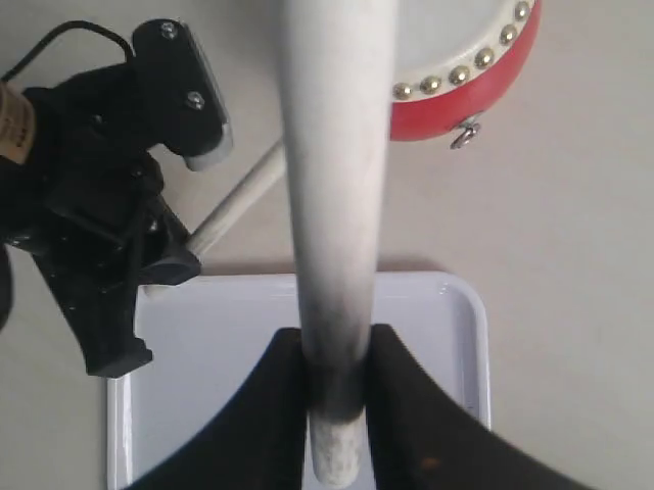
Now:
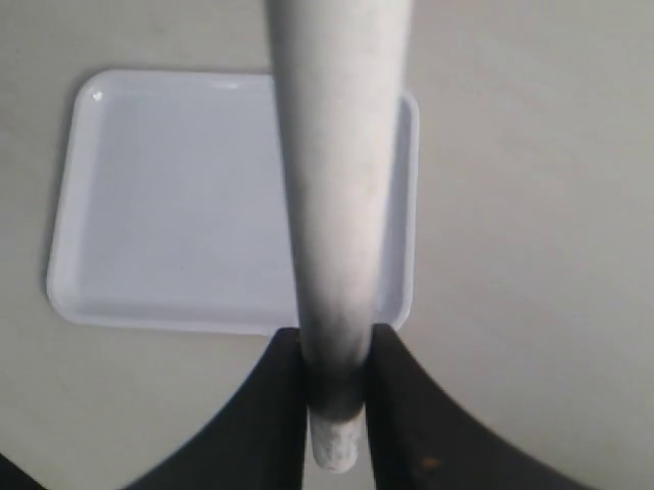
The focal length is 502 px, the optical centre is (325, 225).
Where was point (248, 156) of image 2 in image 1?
hidden
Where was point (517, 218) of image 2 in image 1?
[619, 430]
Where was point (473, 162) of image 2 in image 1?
[559, 362]
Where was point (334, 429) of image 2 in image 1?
moved
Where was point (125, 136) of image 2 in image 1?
[164, 347]
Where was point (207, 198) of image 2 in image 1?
hidden
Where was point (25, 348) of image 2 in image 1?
out of view
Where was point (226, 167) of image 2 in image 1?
hidden
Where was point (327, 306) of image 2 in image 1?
moved
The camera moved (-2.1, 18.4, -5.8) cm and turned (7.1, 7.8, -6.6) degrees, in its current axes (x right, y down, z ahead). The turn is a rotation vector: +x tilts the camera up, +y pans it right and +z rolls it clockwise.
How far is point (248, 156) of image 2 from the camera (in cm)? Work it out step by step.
Same point in image 1: hidden, so can't triangulate
Depth by eye ~ 38.5 cm
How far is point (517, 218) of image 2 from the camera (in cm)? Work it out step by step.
Same point in image 1: (619, 430)
Lens distortion: small
With the camera's turn undone = (619, 430) rotated by (-7.1, -7.8, 6.6) degrees = (520, 520)
Shift in y = 520 - 218 = 302 px
Pixels from centre = 520 - 225 = 295 px
Depth = (focal length * move down - pixels from centre * move ahead) / shift = (502 * 18.4 - 295 * (-5.8)) / 302 = (9236.8 - (-1711)) / 302 = 10947.8 / 302 = 36.3 cm
